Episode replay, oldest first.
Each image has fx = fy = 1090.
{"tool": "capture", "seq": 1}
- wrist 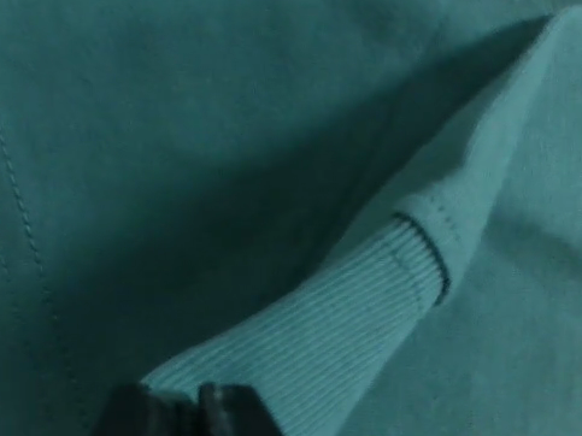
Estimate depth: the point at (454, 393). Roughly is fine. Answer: About 19 cm
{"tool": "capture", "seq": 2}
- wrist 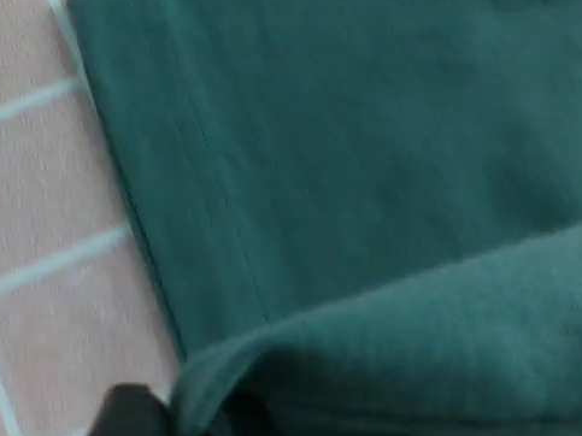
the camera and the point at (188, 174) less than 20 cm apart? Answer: Nope
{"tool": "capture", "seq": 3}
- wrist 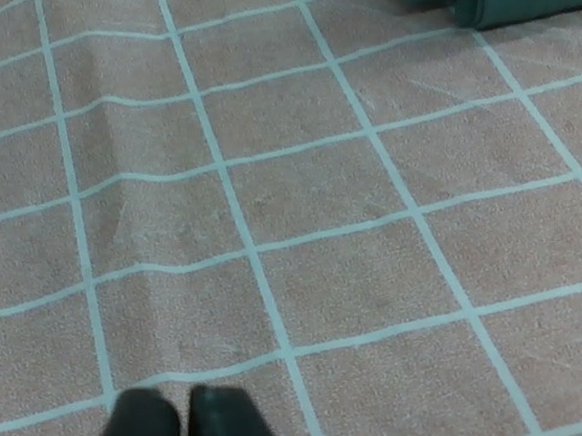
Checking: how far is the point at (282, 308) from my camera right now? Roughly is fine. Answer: About 29 cm
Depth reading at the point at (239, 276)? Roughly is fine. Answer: About 30 cm
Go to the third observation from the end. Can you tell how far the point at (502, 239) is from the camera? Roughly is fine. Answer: About 19 cm
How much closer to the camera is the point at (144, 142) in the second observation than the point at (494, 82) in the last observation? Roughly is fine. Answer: 10 cm
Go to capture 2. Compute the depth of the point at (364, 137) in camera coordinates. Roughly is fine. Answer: About 25 cm
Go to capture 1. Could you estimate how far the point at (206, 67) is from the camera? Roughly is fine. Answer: About 18 cm
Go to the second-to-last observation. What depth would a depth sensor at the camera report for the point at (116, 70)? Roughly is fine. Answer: About 26 cm
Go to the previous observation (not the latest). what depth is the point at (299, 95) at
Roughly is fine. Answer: About 25 cm
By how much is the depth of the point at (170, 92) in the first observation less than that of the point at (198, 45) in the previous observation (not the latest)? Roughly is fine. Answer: 8 cm
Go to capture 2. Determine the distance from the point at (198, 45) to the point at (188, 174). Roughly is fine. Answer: About 3 cm
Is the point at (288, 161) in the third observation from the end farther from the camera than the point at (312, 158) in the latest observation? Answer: Nope
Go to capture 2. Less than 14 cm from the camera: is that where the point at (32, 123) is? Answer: Nope
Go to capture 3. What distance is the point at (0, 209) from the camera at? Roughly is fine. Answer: About 32 cm
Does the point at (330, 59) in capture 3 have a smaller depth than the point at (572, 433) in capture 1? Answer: Nope
